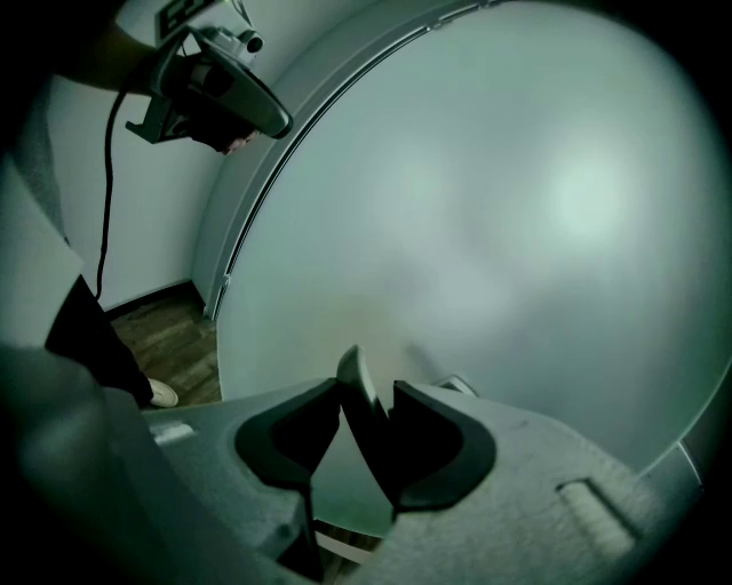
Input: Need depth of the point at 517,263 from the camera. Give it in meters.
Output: 0.359 m
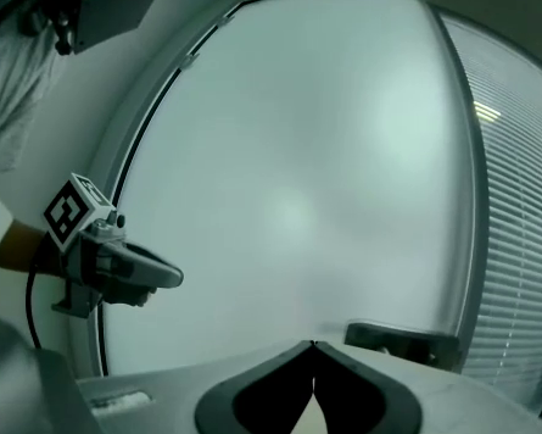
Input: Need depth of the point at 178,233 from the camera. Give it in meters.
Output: 0.406 m
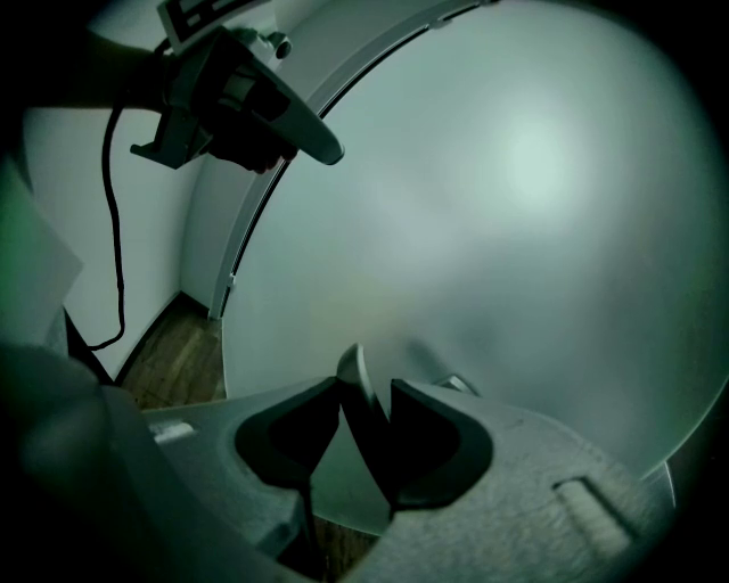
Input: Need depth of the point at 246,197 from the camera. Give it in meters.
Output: 0.489 m
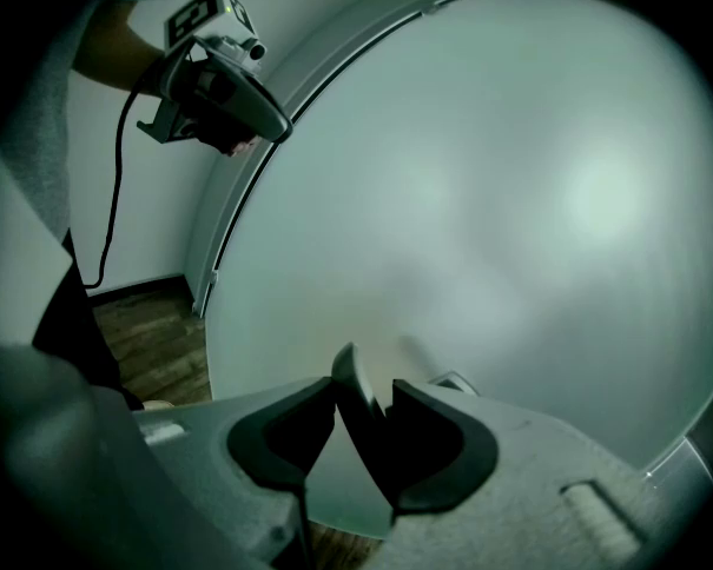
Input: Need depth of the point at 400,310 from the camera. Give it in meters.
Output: 0.394 m
